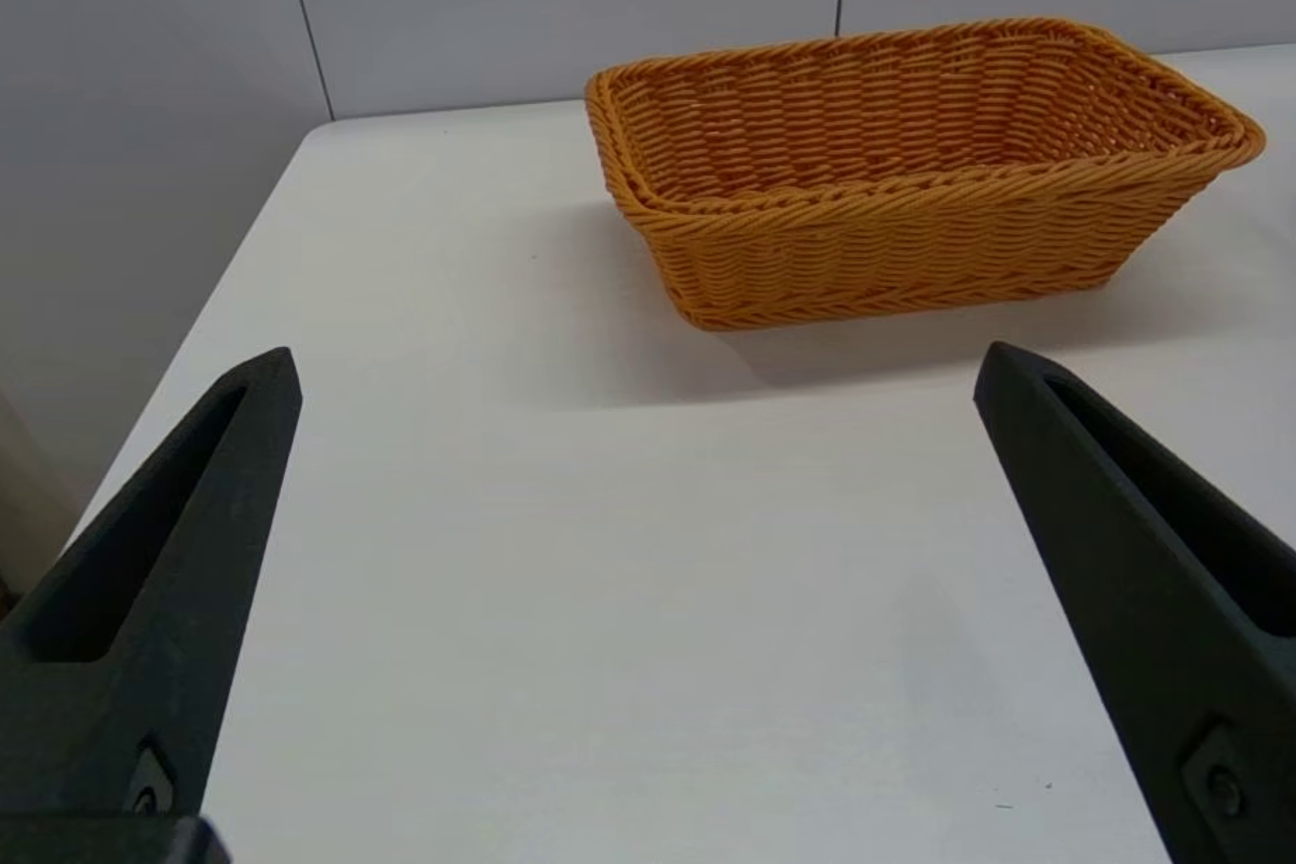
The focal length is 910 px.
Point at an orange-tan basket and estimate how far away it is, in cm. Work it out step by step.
Pixel: (980, 205)
Endpoints: (617, 203), (1262, 130)
Span in pixels = √((1262 - 617)² + (203 - 130)²) = 649 px
True span ≈ 28.9 cm
Distance = focal length · true span / span in pixels = 910 · 28.9 / 649 = 40.5 cm
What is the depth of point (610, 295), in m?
0.500
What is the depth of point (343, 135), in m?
0.690
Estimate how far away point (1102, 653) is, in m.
0.095
